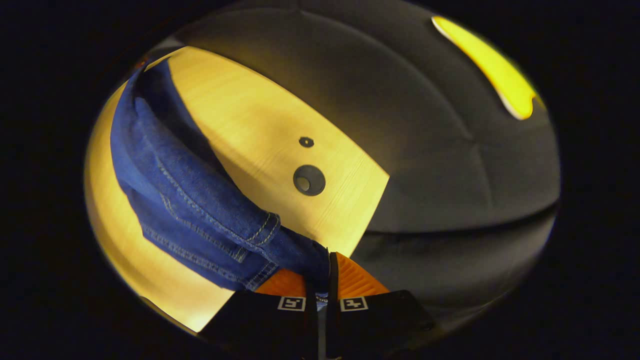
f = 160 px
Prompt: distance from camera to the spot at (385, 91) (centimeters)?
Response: 13.4 cm

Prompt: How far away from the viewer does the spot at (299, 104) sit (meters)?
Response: 0.257 m

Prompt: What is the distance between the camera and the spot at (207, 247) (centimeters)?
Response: 10.4 cm

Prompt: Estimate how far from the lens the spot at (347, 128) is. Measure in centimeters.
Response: 25.1 cm

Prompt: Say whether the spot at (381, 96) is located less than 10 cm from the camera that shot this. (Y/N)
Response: N

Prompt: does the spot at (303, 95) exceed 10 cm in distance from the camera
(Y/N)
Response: Y

